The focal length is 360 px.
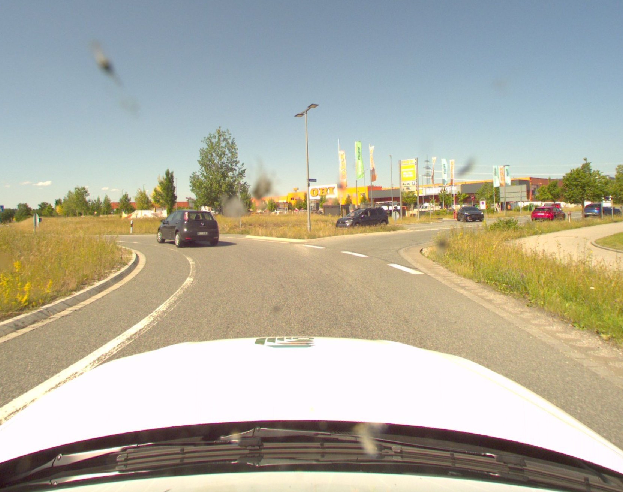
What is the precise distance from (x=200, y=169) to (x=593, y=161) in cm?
3663

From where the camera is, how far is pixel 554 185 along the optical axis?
77.7m

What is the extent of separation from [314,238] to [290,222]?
14720 mm

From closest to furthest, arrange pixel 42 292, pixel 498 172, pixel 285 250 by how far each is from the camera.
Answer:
pixel 42 292
pixel 285 250
pixel 498 172

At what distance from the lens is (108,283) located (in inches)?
267

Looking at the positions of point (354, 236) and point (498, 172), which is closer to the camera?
point (354, 236)

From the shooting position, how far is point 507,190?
51123mm

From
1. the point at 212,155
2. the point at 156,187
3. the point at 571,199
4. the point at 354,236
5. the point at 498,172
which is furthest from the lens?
the point at 498,172

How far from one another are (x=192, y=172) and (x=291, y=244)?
29573mm

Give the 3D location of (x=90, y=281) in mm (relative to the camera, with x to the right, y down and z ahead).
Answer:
(-4271, 678, 6771)

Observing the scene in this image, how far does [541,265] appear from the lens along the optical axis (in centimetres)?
802

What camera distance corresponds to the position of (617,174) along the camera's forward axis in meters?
38.9

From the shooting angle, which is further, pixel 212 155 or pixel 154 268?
pixel 212 155

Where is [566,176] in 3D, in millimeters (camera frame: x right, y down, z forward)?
(20871, -5836, 31544)

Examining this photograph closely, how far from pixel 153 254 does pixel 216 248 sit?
2.39 m

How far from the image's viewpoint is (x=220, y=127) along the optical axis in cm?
4014

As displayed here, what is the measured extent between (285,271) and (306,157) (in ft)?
41.7

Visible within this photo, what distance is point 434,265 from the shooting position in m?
9.48

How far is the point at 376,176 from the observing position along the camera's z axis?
44.9 m

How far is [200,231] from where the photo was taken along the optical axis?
536 inches

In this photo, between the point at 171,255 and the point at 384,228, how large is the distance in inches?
622

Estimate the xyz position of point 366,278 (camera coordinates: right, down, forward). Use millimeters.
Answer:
(1085, 623, 7761)

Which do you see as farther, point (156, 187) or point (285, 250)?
point (156, 187)
